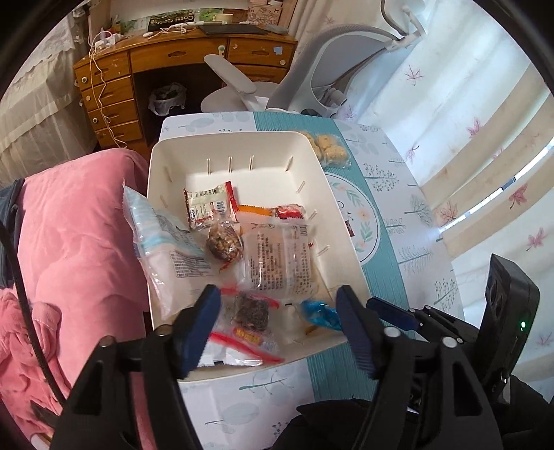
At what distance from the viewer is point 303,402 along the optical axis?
238mm

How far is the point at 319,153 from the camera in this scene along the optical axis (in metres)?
0.41

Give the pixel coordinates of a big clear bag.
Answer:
(166,249)

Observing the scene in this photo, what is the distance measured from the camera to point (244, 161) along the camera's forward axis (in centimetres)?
35.7

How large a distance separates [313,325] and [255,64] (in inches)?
46.42

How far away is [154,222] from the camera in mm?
171

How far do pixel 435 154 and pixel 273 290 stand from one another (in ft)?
1.80

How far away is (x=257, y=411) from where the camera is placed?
8.67 inches

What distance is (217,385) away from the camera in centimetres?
22.7

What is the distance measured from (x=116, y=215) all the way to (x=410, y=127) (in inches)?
34.26

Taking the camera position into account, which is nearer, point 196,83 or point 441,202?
point 441,202

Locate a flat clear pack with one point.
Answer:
(280, 256)

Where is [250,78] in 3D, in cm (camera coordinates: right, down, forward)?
(-13.8, -85.0, 93.0)

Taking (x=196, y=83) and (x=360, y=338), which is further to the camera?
(x=196, y=83)

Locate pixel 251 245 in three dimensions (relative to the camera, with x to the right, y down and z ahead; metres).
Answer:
(-0.029, 0.013, 0.260)

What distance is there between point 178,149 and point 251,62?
3.047 ft

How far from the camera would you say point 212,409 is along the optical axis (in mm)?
209

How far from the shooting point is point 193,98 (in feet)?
4.09

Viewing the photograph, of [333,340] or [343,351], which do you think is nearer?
[333,340]

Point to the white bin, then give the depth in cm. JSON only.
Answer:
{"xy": [239, 145], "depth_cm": 32.3}
